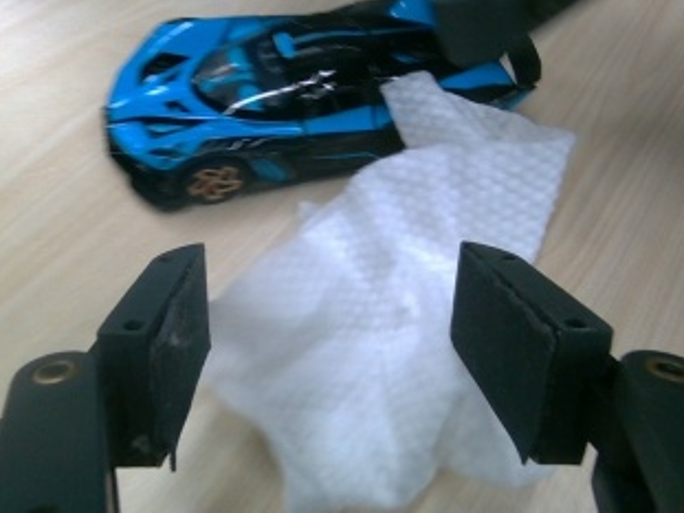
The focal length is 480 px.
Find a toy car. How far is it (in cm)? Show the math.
Location: (245, 111)
Endpoints: (107, 123), (540, 64)
Size in pixels = √((540 - 107)² + (123 - 64)²) = 437 px
True size ≈ 14.8 cm
Distance from the camera = focal length · true size / size in pixels = 480 · 14.8 / 437 = 16.3 cm
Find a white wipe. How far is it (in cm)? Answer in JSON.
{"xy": [335, 366], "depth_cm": 12.4}
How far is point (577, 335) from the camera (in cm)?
6.6
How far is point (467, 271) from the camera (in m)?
0.093
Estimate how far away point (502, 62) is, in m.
0.167
